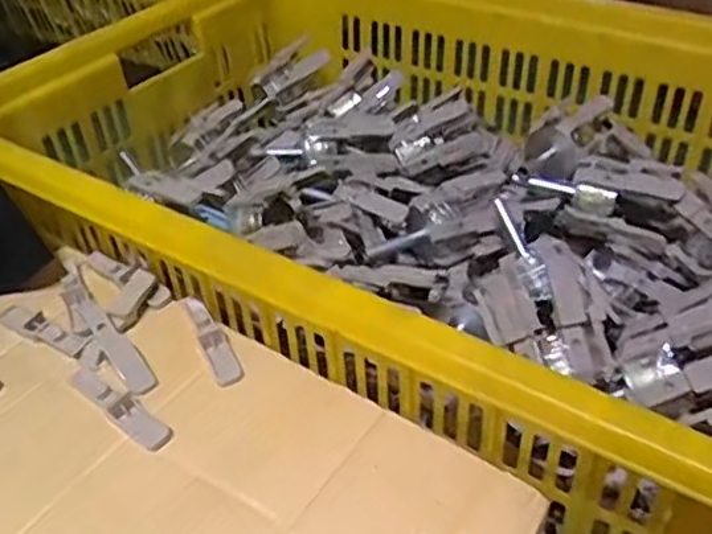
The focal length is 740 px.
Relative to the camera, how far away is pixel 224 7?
3.226 feet

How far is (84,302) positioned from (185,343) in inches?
4.15

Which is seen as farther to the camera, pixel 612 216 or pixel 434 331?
pixel 612 216

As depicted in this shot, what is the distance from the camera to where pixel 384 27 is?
41.79 inches

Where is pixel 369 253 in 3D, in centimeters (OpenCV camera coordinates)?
(1.5, -1.5, 79.6)

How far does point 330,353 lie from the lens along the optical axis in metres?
0.57

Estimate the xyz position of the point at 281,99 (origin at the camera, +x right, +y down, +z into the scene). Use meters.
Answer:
(-0.105, -0.236, 1.050)

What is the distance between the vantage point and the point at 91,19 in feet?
4.78

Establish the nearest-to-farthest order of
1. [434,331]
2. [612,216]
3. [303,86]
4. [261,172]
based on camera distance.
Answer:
[434,331] → [612,216] → [261,172] → [303,86]

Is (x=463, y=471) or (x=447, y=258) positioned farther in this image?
(x=447, y=258)

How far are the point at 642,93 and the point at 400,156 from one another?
310 mm

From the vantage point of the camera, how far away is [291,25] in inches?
43.70

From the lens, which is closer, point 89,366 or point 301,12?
point 89,366

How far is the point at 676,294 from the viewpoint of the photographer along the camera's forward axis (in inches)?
28.34

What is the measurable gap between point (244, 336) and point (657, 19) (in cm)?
58.2

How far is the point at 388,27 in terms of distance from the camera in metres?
1.06

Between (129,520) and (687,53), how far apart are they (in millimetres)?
740

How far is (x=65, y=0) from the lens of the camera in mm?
1461

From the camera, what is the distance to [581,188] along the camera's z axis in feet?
2.52

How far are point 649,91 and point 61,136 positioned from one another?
2.270ft

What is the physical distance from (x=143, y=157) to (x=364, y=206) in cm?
32.8

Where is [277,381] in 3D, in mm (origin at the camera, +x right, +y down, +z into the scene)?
(-61, 89, 576)

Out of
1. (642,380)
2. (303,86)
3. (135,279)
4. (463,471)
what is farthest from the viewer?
(303,86)
